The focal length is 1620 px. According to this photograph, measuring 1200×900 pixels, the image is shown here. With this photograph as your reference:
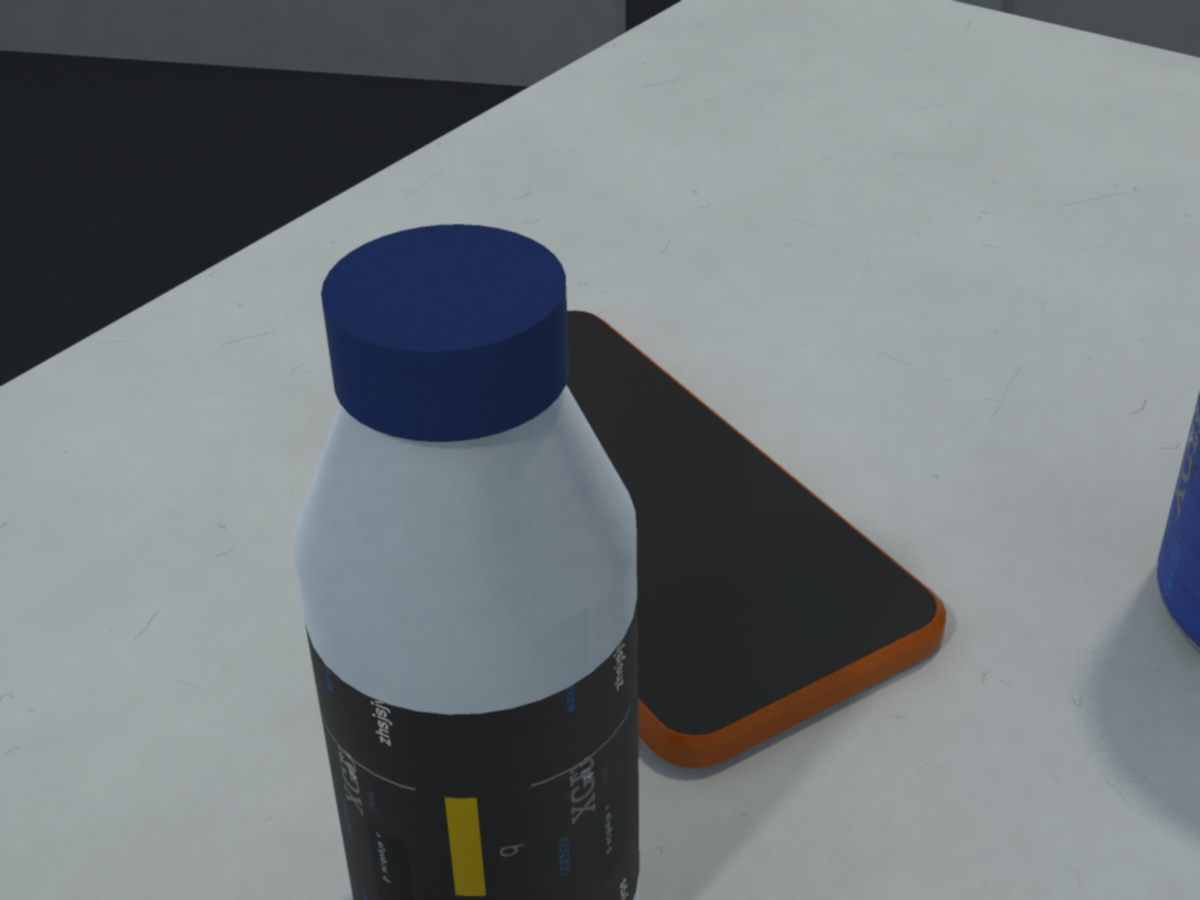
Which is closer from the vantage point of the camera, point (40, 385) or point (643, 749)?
point (643, 749)

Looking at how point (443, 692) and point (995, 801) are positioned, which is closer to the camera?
point (443, 692)

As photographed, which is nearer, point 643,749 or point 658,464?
point 643,749

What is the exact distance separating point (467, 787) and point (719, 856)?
8.1 centimetres

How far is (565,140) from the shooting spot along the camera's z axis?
51.0cm

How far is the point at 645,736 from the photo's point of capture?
0.303 m

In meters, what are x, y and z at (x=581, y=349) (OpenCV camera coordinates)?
(-0.005, -0.025, 0.400)

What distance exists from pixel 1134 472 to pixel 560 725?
0.659 feet

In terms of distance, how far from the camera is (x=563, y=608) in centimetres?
20.7

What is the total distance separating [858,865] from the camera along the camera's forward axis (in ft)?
0.928

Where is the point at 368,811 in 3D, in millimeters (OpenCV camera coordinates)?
(-33, 51, 231)

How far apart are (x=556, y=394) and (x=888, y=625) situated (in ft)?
0.458

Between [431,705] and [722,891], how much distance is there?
91mm

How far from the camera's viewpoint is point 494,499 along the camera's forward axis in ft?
0.655

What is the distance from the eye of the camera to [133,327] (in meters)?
0.427

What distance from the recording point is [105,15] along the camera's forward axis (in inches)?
111.78

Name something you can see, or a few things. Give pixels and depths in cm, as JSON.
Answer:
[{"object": "bottle", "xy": [470, 583], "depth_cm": 20.2}]

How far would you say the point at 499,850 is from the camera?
22.8cm
